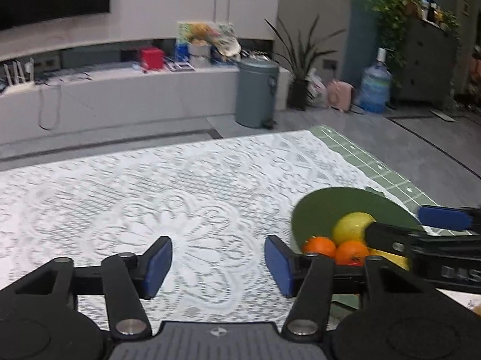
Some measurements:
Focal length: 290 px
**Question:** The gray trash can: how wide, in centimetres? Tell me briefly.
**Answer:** Just about 23.2 centimeters.

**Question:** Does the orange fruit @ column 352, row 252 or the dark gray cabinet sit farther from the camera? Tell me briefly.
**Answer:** The dark gray cabinet sits farther back.

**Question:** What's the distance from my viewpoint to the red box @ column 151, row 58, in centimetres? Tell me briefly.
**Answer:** 171.3 centimeters.

